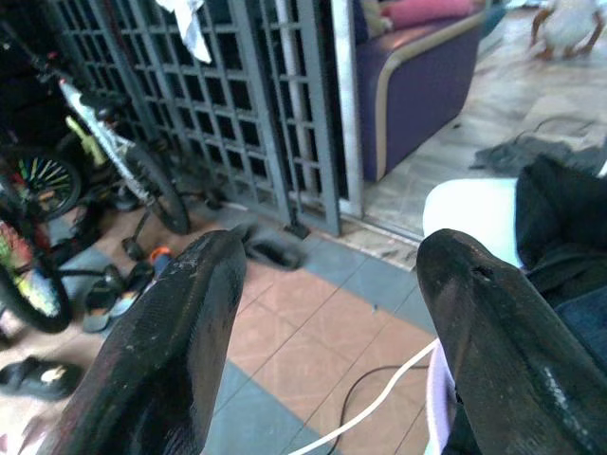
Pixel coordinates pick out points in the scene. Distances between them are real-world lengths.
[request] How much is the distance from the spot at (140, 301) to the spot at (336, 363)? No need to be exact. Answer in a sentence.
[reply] The vector from the spot at (140, 301) to the spot at (336, 363) has a length of 919 mm.
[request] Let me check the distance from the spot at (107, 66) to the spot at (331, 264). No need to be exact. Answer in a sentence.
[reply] Measured in 3D, the distance from the spot at (107, 66) to the spot at (331, 264) is 1223 mm.
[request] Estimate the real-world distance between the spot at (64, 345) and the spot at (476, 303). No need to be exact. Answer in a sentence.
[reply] The segment joining the spot at (64, 345) and the spot at (476, 303) has a length of 1273 mm.
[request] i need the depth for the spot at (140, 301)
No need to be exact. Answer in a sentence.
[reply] The distance between the lens and the spot at (140, 301) is 69 mm.
